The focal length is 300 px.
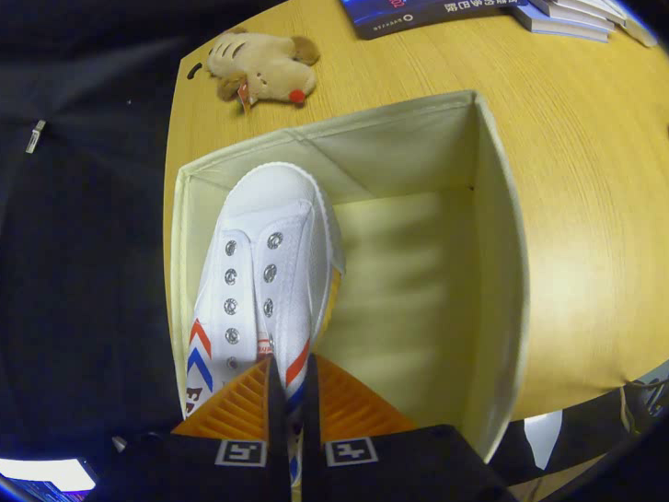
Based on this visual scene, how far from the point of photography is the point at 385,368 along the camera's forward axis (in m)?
0.295

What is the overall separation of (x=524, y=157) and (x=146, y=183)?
844 mm

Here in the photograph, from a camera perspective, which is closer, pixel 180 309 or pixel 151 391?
pixel 180 309

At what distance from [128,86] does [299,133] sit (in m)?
0.786

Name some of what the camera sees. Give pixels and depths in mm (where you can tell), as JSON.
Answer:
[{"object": "open cream fabric storage box", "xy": [490, 264]}, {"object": "tan plush toy", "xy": [262, 66], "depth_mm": 310}, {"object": "wooden table", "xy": [582, 200]}]

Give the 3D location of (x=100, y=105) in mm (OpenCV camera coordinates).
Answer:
(-631, -463, 550)

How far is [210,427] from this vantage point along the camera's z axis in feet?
0.252

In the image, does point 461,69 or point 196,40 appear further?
point 196,40

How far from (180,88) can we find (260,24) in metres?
0.237

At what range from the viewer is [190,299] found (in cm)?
18.2

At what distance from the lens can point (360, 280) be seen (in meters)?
0.314

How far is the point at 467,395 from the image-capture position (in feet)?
0.821

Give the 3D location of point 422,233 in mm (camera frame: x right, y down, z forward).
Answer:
(87, -19, 286)

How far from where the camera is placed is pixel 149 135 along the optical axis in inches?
27.45

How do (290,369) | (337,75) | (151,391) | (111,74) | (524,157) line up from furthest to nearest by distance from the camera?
(151,391)
(111,74)
(337,75)
(524,157)
(290,369)

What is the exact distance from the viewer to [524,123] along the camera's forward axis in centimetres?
24.7

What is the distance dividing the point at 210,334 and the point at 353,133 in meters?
0.141

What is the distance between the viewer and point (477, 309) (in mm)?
258
